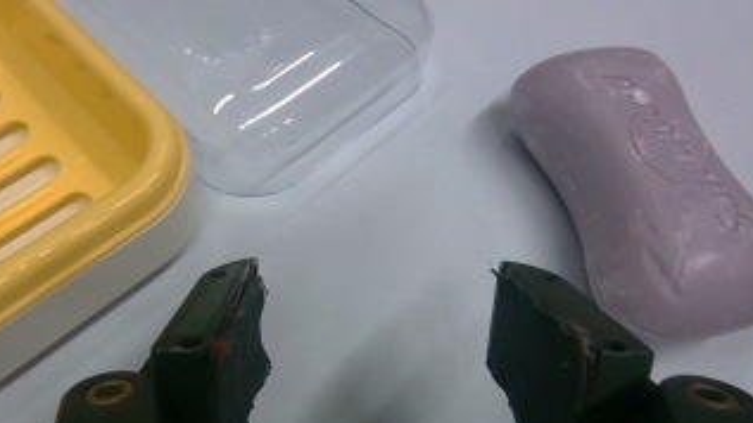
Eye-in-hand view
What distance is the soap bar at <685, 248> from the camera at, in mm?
121
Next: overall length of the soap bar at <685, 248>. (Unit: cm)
8.3
